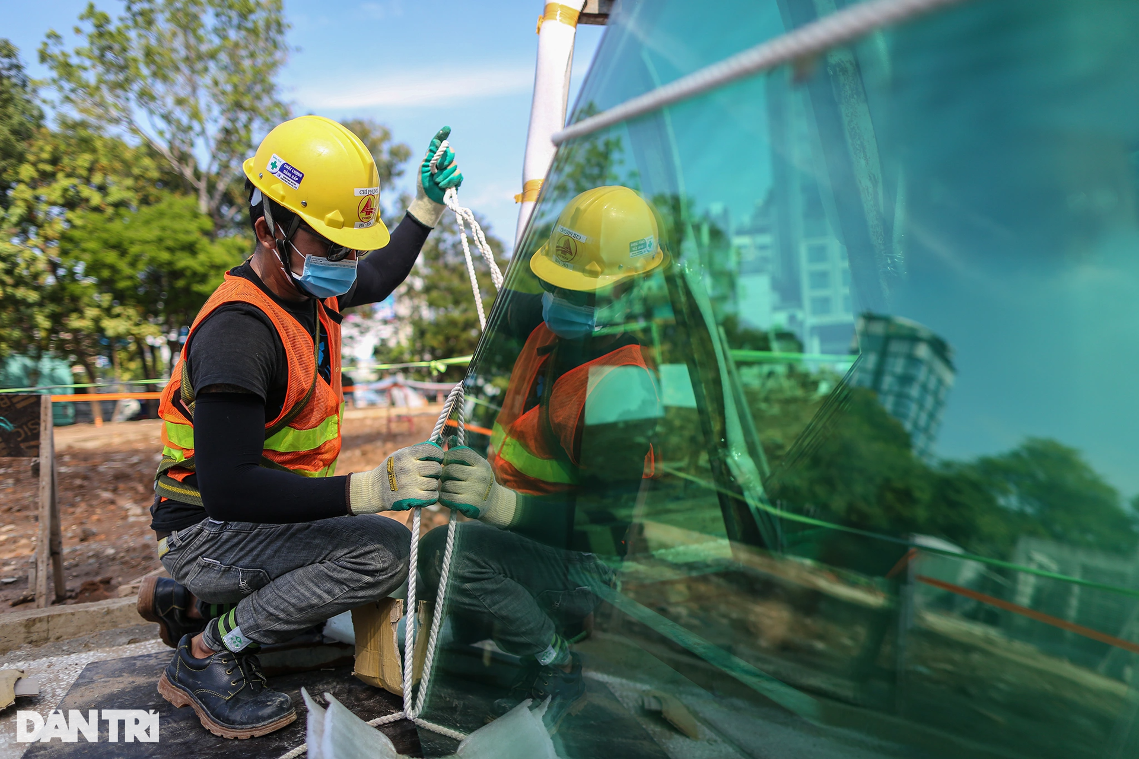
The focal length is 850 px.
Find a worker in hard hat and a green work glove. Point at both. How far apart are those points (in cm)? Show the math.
Worker in hard hat: pixel (284, 430), depth ≈ 150.8 cm
Green work glove: pixel (434, 181), depth ≈ 185.8 cm
Difference in the image plane ≈ 56.2 cm
Depth difference = 185.8 − 150.8 = 35.0 cm
Straight-line distance = √(difference in the image plane² + depth difference²) = √(56.2² + 35.0²) = 66.2 cm
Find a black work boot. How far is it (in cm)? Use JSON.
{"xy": [226, 693], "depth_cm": 147.5}
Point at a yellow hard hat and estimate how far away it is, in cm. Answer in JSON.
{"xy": [321, 180], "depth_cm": 153.0}
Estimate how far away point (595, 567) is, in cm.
115.0
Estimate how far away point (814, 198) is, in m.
0.88
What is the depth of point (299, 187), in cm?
152.8
